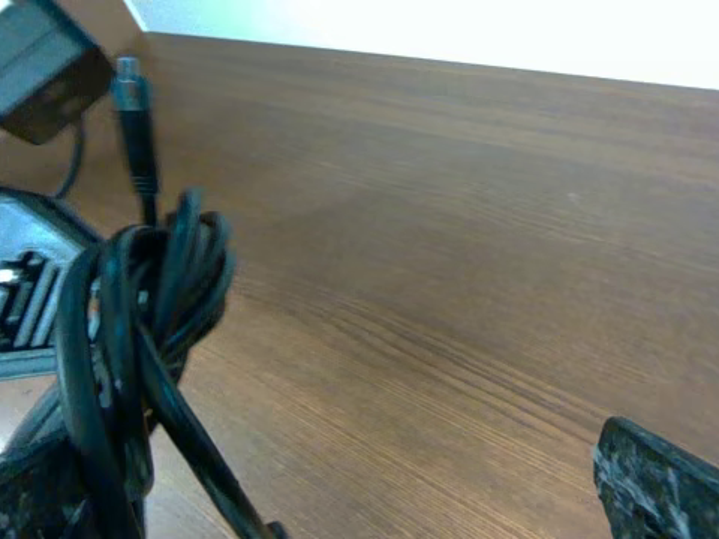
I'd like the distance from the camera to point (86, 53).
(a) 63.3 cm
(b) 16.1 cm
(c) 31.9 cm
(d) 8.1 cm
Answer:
b
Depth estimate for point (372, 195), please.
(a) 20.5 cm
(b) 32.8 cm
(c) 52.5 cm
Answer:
c
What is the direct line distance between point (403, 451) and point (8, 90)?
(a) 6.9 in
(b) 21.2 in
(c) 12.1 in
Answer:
c
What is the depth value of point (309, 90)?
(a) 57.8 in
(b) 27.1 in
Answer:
b
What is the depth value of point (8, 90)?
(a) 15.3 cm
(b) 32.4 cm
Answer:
a
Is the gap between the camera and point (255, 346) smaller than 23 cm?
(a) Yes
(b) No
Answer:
b
